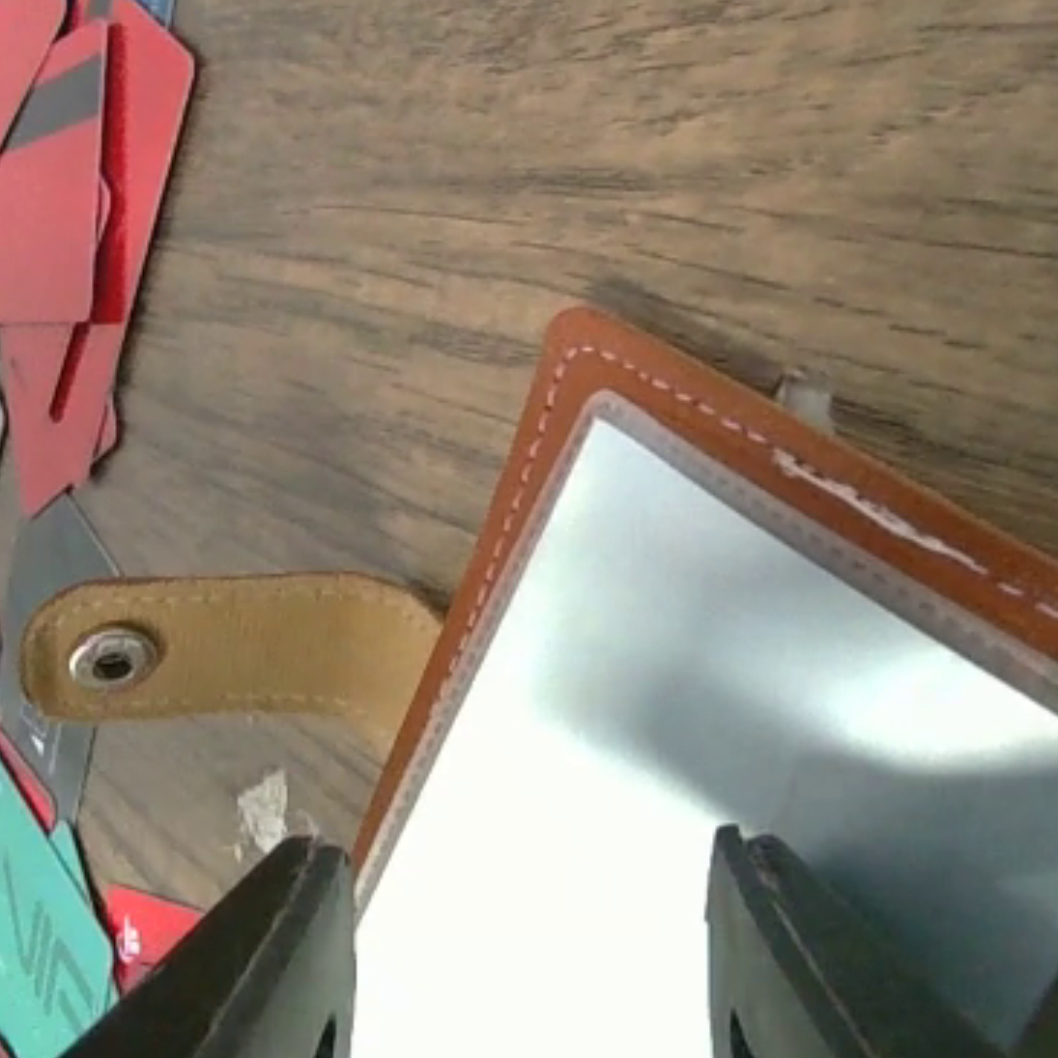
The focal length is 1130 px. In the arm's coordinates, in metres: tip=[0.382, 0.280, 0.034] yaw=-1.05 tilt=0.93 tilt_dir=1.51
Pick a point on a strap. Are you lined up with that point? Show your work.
Strap: at (297, 642)
Going straight down, the gripper lands at: (638, 872)
Error right in the image ≈ -0.049 m
Error up in the image ≈ 0.018 m
Image right, in the arm's axes = (cos(yaw), sin(yaw)) = (cos(-1.05), sin(-1.05)) = (0.498, -0.867)
Image up, in the arm's axes = (-sin(yaw), cos(yaw)) = (0.867, 0.498)
Move = error right × image right + error up × image up = -0.049 × (0.498, -0.867) + 0.018 × (0.867, 0.498) = (-0.009, 0.051) m
Target = tip + move = (0.382, 0.280) + (-0.009, 0.051) = (0.373, 0.331) m
Length of the move = √((-0.009)² + 0.051²) = 0.052 m
Lined up (within 0.02 m)? 0.052 ≥ 0.02, so no
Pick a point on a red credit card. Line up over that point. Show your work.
Red credit card: at (7, 24)
Going straight down, the gripper lands at: (638, 872)
Error right in the image ≈ -0.183 m
Error up in the image ≈ 0.139 m
Image right, in the arm's axes = (cos(yaw), sin(yaw)) = (cos(-1.05), sin(-1.05)) = (0.498, -0.867)
Image up, in the arm's axes = (-sin(yaw), cos(yaw)) = (0.867, 0.498)
Move = error right × image right + error up × image up = -0.183 × (0.498, -0.867) + 0.139 × (0.867, 0.498) = (0.029, 0.228) m
Target = tip + move = (0.382, 0.280) + (0.029, 0.228) = (0.411, 0.508) m
Length of the move = √(0.029² + 0.228²) = 0.230 m
Lined up to begin with (within 0.02 m)? 0.230 ≥ 0.02, so no
